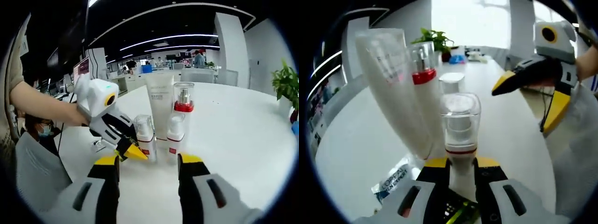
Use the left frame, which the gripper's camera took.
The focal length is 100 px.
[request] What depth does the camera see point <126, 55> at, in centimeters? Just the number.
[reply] 504.4
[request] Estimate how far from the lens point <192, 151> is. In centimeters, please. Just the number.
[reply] 22.0
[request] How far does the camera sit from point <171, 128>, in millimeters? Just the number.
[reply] 161
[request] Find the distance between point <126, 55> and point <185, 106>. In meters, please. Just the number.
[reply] 6.069
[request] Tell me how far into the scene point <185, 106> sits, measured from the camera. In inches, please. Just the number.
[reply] 6.7
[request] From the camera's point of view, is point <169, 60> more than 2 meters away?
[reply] yes
